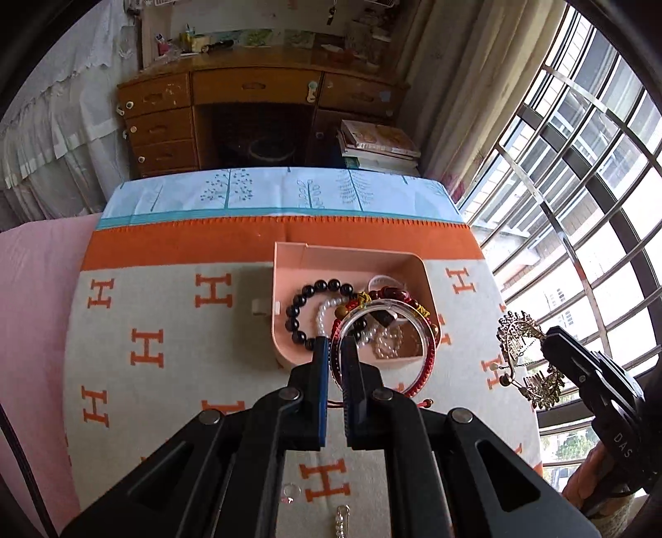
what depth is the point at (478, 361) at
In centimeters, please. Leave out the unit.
29.2

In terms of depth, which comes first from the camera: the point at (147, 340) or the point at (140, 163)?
point at (147, 340)

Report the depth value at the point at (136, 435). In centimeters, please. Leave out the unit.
17.2

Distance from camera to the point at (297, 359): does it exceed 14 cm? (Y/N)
Y.

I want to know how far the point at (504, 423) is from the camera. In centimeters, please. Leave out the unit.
25.0

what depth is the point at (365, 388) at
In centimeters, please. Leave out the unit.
8.3

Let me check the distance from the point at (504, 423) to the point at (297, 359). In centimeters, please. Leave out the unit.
30.0

